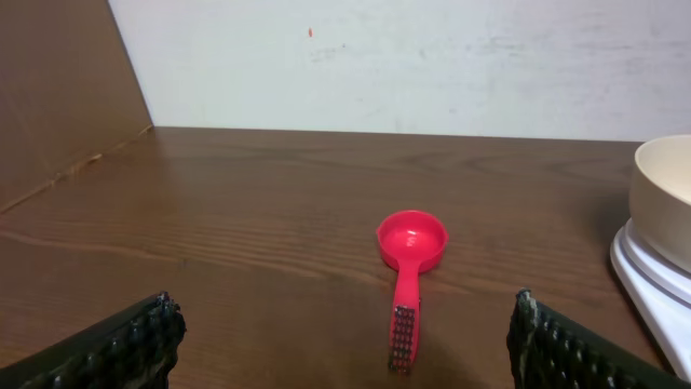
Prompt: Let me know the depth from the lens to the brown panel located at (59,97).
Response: Looks like 529 millimeters.

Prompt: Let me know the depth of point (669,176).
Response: Looks like 321 millimeters.

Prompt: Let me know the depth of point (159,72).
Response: Looks like 645 millimeters.

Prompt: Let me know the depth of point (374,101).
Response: Looks like 593 millimeters.

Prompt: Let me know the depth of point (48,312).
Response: Looks like 312 millimeters.

